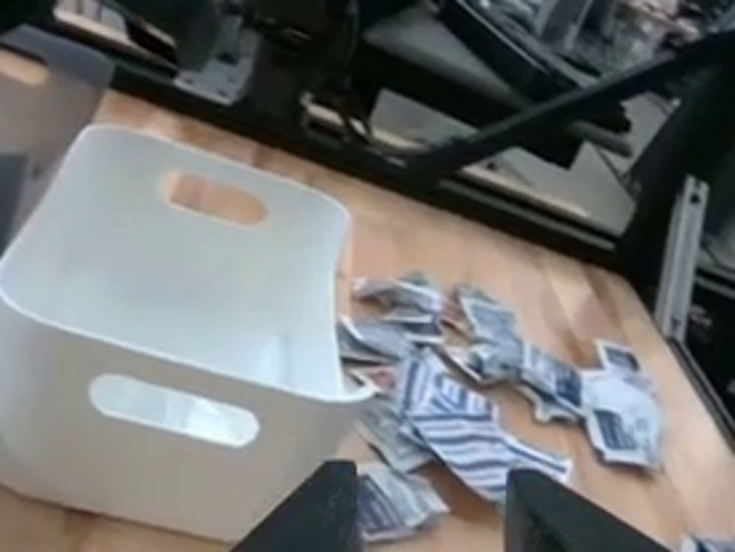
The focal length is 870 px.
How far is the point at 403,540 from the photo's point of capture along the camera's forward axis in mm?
355

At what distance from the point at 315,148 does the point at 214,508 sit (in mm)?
452

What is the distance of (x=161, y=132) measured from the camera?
25.84 inches

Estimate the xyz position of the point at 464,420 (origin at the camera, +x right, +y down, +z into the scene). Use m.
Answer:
(0.048, 0.072, 0.426)

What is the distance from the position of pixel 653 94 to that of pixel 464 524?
0.573 m

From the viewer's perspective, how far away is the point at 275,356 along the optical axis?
0.427m

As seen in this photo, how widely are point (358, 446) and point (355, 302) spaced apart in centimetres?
13.1

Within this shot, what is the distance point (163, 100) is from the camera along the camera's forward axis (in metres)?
0.700

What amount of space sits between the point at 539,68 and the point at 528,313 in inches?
18.99

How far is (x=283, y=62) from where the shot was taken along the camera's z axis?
728 millimetres

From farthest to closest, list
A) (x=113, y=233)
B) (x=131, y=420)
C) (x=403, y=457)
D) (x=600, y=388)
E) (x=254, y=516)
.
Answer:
(x=600, y=388) > (x=113, y=233) > (x=403, y=457) > (x=254, y=516) > (x=131, y=420)

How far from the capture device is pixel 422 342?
1.604ft

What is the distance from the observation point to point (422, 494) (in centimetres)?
37.7

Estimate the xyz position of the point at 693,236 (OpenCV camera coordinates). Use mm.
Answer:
(273, -32, 728)

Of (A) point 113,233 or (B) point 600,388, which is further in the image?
(B) point 600,388

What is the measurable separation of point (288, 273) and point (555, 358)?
0.564 feet

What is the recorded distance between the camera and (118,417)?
28.3 centimetres

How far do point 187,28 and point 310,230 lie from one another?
152mm

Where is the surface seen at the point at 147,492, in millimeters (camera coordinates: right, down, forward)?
(-79, 77, 303)

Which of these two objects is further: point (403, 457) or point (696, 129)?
point (696, 129)

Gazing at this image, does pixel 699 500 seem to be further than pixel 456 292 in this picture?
No

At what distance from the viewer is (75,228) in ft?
1.397

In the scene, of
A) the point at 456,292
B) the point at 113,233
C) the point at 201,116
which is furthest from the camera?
the point at 201,116
